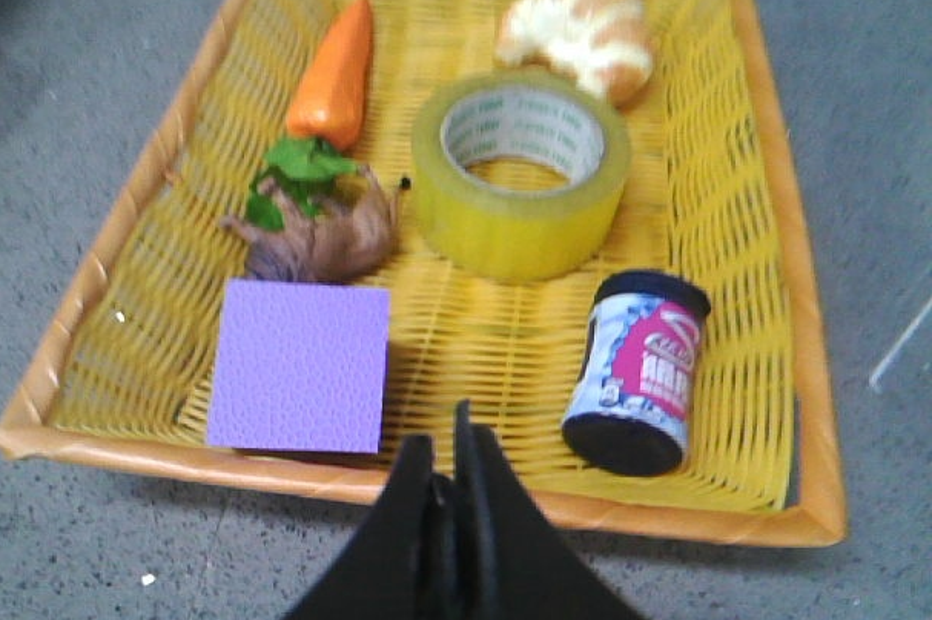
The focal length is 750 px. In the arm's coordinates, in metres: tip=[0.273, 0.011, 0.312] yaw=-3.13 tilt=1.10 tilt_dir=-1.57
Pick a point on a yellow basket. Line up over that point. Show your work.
Yellow basket: at (114, 389)
Going straight down, the gripper lands: below the picture
Gap right in the picture ≈ -0.129 m
Gap up in the picture ≈ 0.114 m
Picture right, in the arm's axes = (cos(yaw), sin(yaw)) = (cos(-3.13), sin(-3.13)) = (-1.000, -0.012)
Picture up, in the arm's axes = (-sin(yaw), cos(yaw)) = (0.012, -1.000)
Move = gap right × picture right + gap up × picture up = -0.129 × (-1.000, -0.012) + 0.114 × (0.012, -1.000) = (0.130, -0.112) m
Goal = tip + move = (0.273, 0.011) + (0.130, -0.112) = (0.403, -0.101) m
Length of the move = √(0.130² + (-0.112)²) = 0.172 m
Lined up before moving (within 0.02 m)? 0.172 ≥ 0.02, so no
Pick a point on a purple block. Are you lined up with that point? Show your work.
Purple block: at (298, 381)
Going straight down, the gripper lands: below the picture
Gap right in the picture ≈ -0.052 m
Gap up in the picture ≈ 0.100 m
Picture right, in the arm's axes = (cos(yaw), sin(yaw)) = (cos(-3.13), sin(-3.13)) = (-1.000, -0.012)
Picture up, in the arm's axes = (-sin(yaw), cos(yaw)) = (0.012, -1.000)
Move = gap right × picture right + gap up × picture up = -0.052 × (-1.000, -0.012) + 0.100 × (0.012, -1.000) = (0.053, -0.099) m
Goal = tip + move = (0.273, 0.011) + (0.053, -0.099) = (0.326, -0.088) m
Length of the move = √(0.053² + (-0.099)²) = 0.112 m
Lined up (within 0.02 m)? 0.112 ≥ 0.02, so no
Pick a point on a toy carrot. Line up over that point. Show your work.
Toy carrot: at (326, 109)
Going straight down, the gripper lands: below the picture
Gap right in the picture ≈ -0.061 m
Gap up in the picture ≈ 0.286 m
Picture right, in the arm's axes = (cos(yaw), sin(yaw)) = (cos(-3.13), sin(-3.13)) = (-1.000, -0.012)
Picture up, in the arm's axes = (-sin(yaw), cos(yaw)) = (0.012, -1.000)
Move = gap right × picture right + gap up × picture up = -0.061 × (-1.000, -0.012) + 0.286 × (0.012, -1.000) = (0.064, -0.285) m
Goal = tip + move = (0.273, 0.011) + (0.064, -0.285) = (0.337, -0.274) m
Length of the move = √(0.064² + (-0.285)²) = 0.292 m
Lined up before moving (within 0.02 m)? 0.292 ≥ 0.02, so no
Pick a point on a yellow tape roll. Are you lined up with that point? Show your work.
Yellow tape roll: at (499, 232)
Going straight down, the gripper lands: below the picture
Gap right in the picture ≈ 0.027 m
Gap up in the picture ≈ 0.200 m
Picture right, in the arm's axes = (cos(yaw), sin(yaw)) = (cos(-3.13), sin(-3.13)) = (-1.000, -0.012)
Picture up, in the arm's axes = (-sin(yaw), cos(yaw)) = (0.012, -1.000)
Move = gap right × picture right + gap up × picture up = 0.027 × (-1.000, -0.012) + 0.200 × (0.012, -1.000) = (-0.025, -0.200) m
Goal = tip + move = (0.273, 0.011) + (-0.025, -0.200) = (0.248, -0.189) m
Length of the move = √((-0.025)² + (-0.200)²) = 0.202 m
Lined up (within 0.02 m)? 0.202 ≥ 0.02, so no
